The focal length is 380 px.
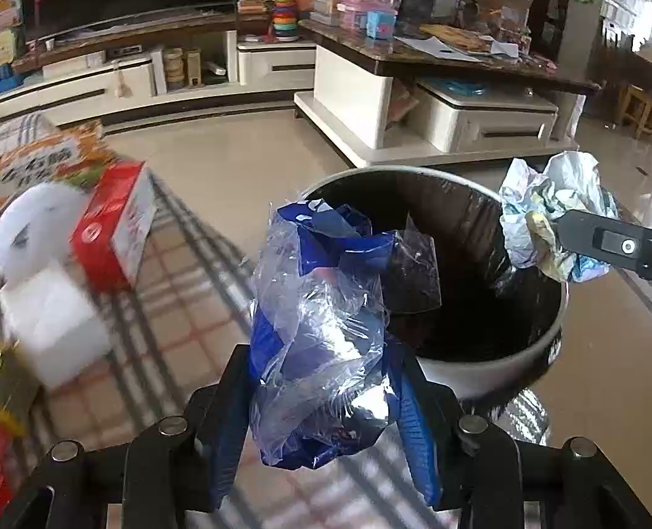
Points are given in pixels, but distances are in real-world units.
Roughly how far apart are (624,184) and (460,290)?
2041 mm

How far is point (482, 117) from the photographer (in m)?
1.186

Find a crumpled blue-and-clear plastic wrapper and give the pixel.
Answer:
(318, 329)

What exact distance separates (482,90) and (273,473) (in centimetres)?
146.4

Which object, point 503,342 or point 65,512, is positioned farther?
point 503,342

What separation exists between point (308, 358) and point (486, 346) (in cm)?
23.7

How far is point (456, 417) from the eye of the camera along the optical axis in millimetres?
78

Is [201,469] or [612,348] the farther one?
[612,348]

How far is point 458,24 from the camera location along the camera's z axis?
1.382m

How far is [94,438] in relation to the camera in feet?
0.509

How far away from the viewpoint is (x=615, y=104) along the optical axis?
8.396 ft

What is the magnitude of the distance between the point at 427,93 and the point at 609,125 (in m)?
2.501

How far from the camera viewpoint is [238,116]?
164.5 centimetres

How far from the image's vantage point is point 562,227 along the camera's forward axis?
5.65 inches

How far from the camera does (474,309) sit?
31.6cm

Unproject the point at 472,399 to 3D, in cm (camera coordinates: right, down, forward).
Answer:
(8.0, 7.4, 18.8)

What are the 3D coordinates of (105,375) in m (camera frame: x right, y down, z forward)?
(-0.122, 0.062, 0.179)

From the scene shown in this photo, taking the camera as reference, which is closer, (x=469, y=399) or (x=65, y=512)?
(x=65, y=512)
